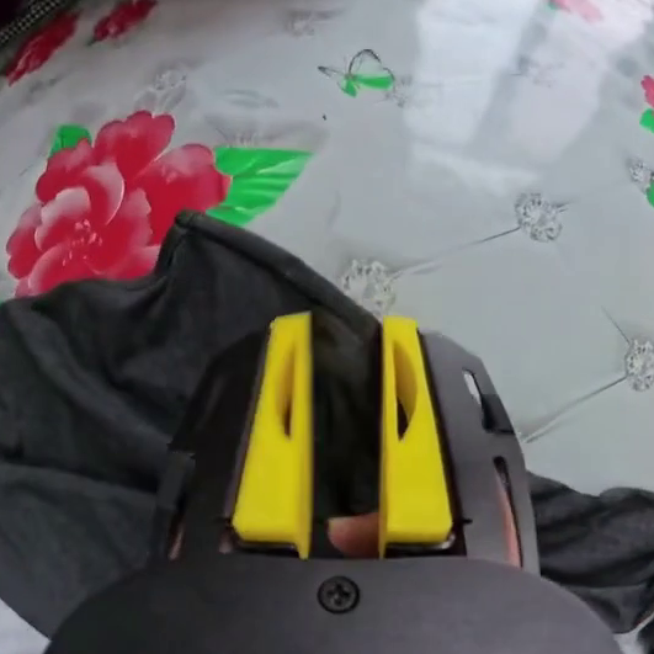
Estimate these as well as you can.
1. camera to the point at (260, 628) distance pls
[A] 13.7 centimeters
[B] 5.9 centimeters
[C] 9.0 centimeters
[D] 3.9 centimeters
[D] 3.9 centimeters
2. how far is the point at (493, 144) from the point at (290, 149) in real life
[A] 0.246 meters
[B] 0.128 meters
[B] 0.128 meters
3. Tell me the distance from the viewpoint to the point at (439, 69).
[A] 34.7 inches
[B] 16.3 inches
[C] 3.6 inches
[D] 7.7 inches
[D] 7.7 inches
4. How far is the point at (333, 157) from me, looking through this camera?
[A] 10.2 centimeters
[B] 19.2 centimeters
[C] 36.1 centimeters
[B] 19.2 centimeters
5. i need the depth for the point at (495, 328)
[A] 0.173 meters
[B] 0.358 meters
[A] 0.173 meters
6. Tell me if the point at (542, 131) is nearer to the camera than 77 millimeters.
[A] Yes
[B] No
[B] No
